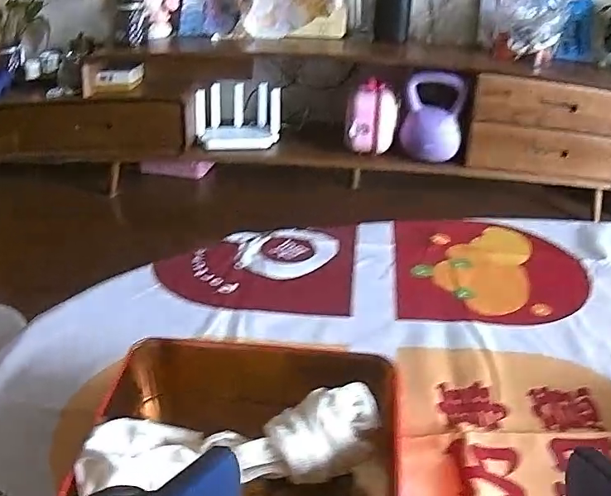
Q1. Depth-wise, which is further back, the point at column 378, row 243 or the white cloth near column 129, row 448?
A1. the point at column 378, row 243

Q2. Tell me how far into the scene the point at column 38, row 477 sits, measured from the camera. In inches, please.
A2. around 14.8 inches

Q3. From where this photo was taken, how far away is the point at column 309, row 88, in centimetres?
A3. around 203.7 centimetres

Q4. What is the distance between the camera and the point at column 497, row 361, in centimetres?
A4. around 48.9 centimetres

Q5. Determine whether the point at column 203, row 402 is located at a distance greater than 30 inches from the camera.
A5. no

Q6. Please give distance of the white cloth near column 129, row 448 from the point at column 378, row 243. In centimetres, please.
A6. around 40.6 centimetres

